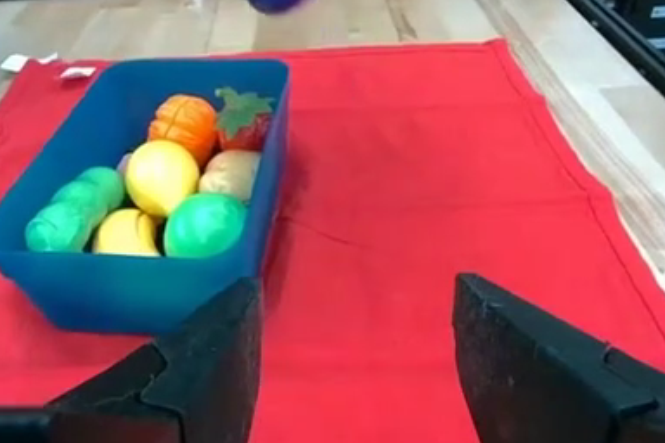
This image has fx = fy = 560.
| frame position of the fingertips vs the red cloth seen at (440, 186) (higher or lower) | lower |
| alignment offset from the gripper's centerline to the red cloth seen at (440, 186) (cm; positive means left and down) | [-8.1, 5.5] |
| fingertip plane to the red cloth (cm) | 24.8 |
